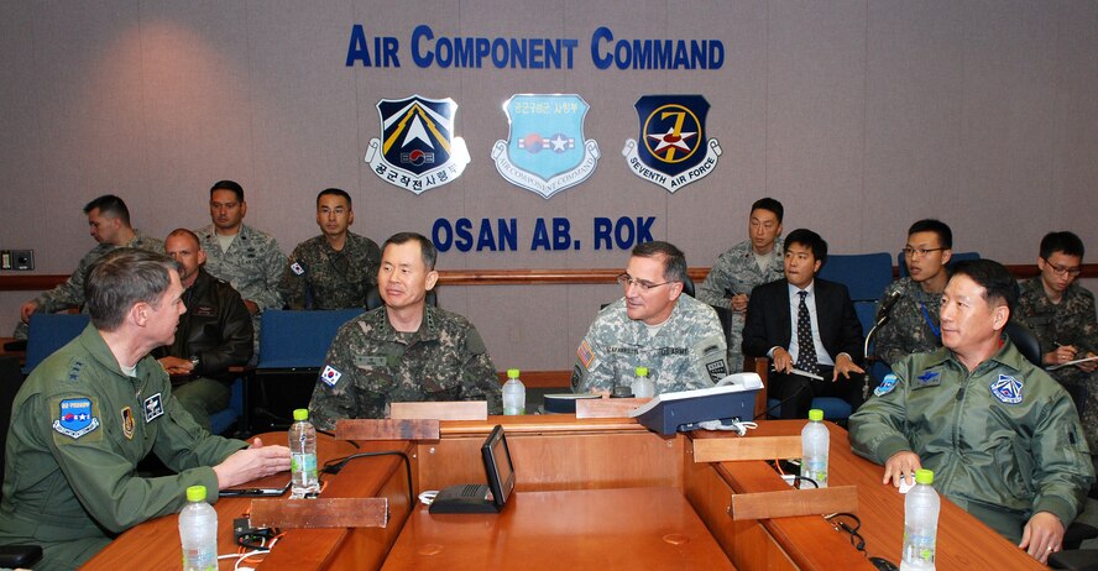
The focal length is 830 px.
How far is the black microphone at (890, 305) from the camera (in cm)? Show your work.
Edge pixels: (898, 290), (879, 323)
Physical size across the view ≈ 16.0 cm
Apparent size = √((898 − 879)² + (323 − 290)²) = 38 px
Distance = focal length × physical size / apparent size = 830 × 16.0 / 38 = 349.5 cm
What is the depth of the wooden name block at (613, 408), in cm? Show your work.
Edge pixels: (576, 402), (650, 402)
Physical size across the view ≈ 21.1 cm
Apparent size = 650 − 576 = 74 px
Distance = focal length × physical size / apparent size = 830 × 21.1 / 74 = 236.7 cm
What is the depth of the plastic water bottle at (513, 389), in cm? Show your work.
Edge pixels: (513, 368), (513, 415)
Physical size across the view ≈ 16.4 cm
Apparent size = 415 − 368 = 47 px
Distance = focal length × physical size / apparent size = 830 × 16.4 / 47 = 289.6 cm
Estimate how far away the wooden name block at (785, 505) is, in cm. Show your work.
Edge pixels: (728, 507), (857, 499)
Physical size across the view ≈ 26.0 cm
Apparent size = √((857 − 728)² + (507 − 499)²) = 129 px
Distance = focal length × physical size / apparent size = 830 × 26.0 / 129 = 167.3 cm
